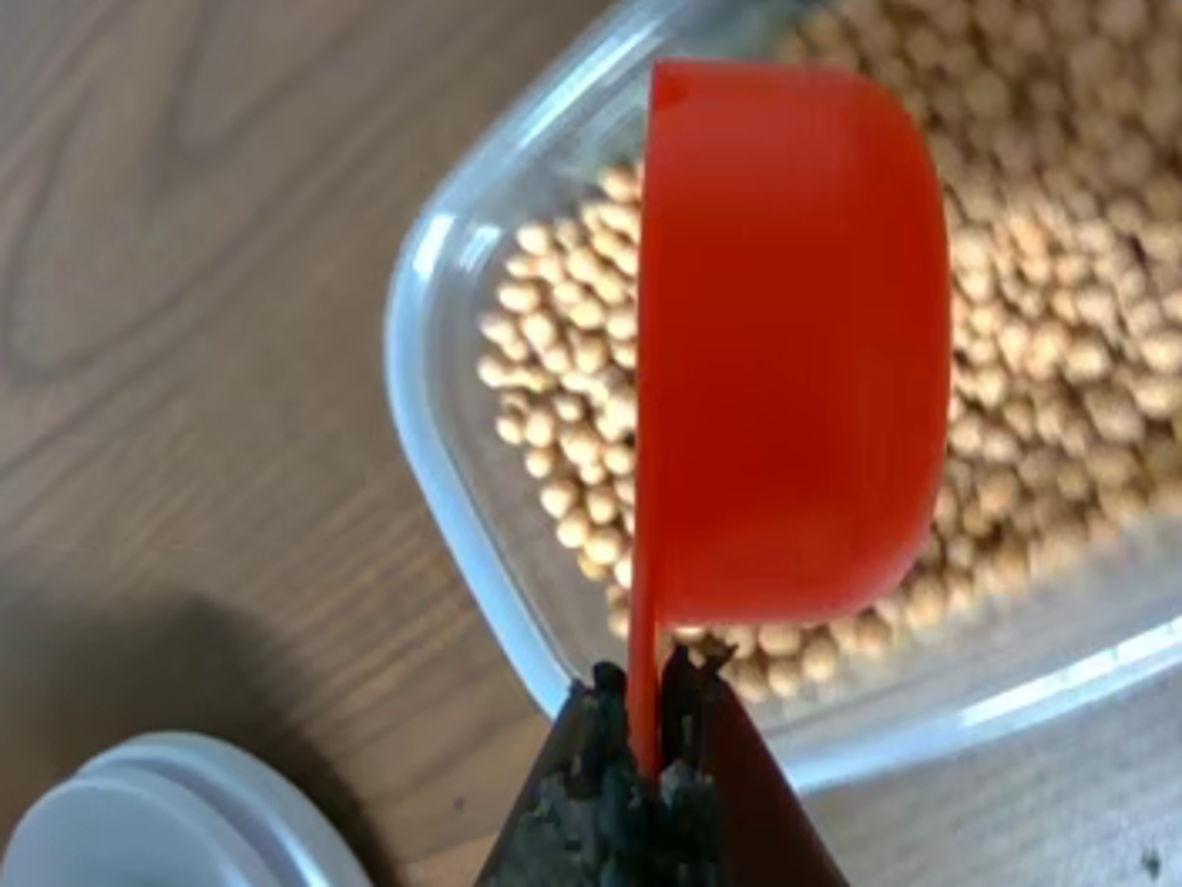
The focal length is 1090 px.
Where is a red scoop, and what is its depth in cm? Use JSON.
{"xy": [794, 236], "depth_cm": 9.4}
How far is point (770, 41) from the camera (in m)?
0.17
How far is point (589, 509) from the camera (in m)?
0.20
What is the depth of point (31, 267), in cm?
36.4
